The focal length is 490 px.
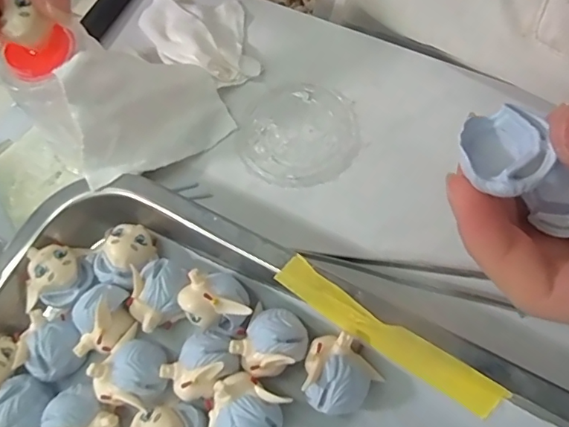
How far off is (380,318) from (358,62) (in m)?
0.14

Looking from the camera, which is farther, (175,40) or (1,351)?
(175,40)

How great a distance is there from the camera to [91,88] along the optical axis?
202 mm

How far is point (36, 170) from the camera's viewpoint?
0.817 ft

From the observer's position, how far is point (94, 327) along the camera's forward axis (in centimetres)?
19.8

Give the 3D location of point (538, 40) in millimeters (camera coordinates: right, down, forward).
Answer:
(97, -66, 189)

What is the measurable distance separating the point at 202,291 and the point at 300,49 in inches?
5.83

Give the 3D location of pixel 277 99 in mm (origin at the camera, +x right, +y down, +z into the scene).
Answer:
(-4, -60, 257)

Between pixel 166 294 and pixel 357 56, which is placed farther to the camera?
pixel 357 56

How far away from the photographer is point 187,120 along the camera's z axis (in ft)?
0.80

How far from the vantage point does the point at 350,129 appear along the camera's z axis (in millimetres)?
243

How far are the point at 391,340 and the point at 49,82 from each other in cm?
16.5

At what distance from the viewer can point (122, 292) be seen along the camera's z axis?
20.6cm

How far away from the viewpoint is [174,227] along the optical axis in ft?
0.76

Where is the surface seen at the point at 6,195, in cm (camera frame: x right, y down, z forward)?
(-13.9, -0.9, 24.5)

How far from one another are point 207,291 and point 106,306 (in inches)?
1.71

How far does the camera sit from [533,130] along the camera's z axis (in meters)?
0.12

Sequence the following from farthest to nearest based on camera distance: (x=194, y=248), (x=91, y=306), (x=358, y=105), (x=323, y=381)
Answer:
(x=358, y=105), (x=194, y=248), (x=91, y=306), (x=323, y=381)

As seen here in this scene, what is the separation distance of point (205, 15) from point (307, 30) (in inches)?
2.32

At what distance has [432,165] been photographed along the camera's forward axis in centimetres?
23.5

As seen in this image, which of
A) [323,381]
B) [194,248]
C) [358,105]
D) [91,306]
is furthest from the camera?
[358,105]

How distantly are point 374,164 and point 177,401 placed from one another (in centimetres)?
13.7
